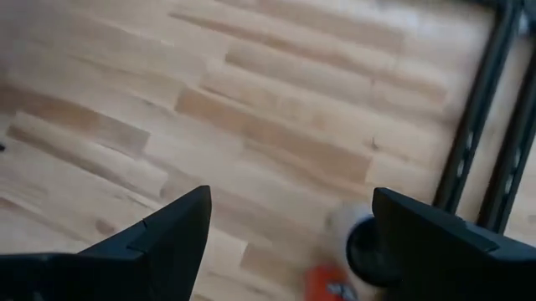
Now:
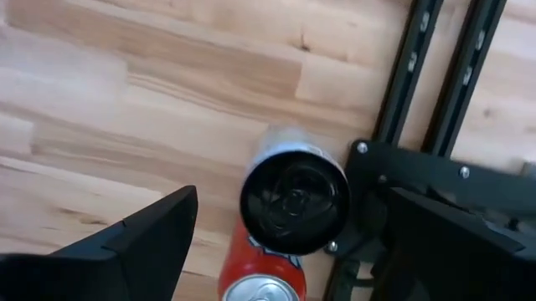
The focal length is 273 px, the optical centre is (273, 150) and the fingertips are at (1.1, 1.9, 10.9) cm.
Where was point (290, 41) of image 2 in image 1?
[364, 142]
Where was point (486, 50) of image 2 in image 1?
[522, 167]
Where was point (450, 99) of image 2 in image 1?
[495, 200]
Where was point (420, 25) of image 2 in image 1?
[466, 142]
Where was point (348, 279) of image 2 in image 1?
out of view
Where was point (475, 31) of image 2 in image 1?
[513, 149]
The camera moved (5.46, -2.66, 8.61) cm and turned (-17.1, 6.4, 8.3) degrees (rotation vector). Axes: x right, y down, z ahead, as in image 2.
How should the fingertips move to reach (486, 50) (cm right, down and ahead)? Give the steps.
Match in image 1: (522, 167)
Lens distortion: small, but the parallax is too slight for a reliable depth
Depth by eye ≈ 25.0 cm
Right of the camera ≈ 19.8 cm
Down from the camera ≈ -9.3 cm
Offset = (right, down, depth) - fingertips = (19.8, -9.3, 25.0) - (1.1, 1.9, 10.9) = (18.7, -11.2, 14.1) cm
If I closed now, would that point be between the fingertips? no
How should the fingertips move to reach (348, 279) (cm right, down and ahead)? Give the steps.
Match in image 1: out of view, so can't triangulate
Depth by eye ≈ 29.7 cm
Right of the camera ≈ 8.3 cm
Down from the camera ≈ 14.2 cm
Offset = (right, down, depth) - fingertips = (8.3, 14.2, 29.7) - (1.1, 1.9, 10.9) = (7.2, 12.3, 18.8) cm
If I closed now, would that point be between the fingertips? no
